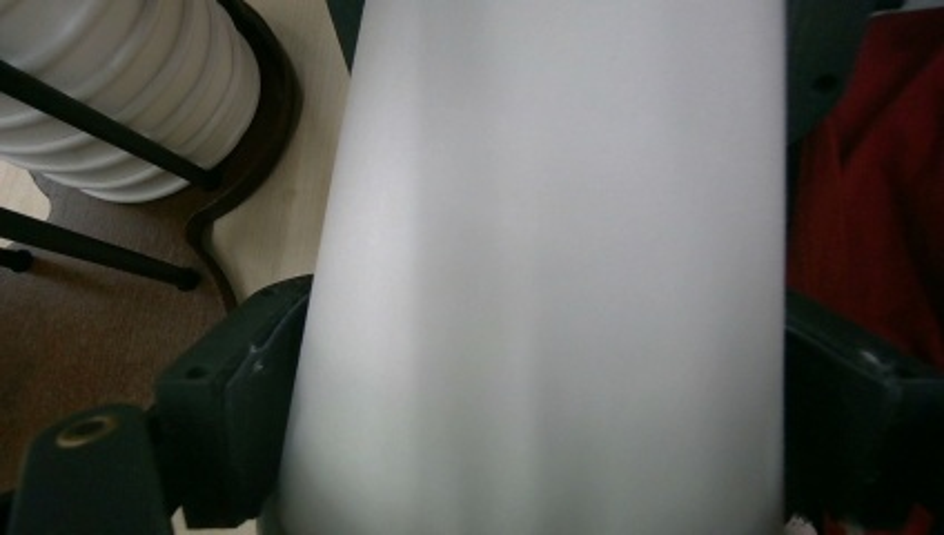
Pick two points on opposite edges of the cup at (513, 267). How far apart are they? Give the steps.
Actual size ≈ 5.8 cm
Endpoints: (317, 267), (782, 267)
Size in the image = 782 - 317 = 465 px
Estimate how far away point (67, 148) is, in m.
0.139
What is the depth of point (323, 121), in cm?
19.7
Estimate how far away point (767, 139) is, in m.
0.055
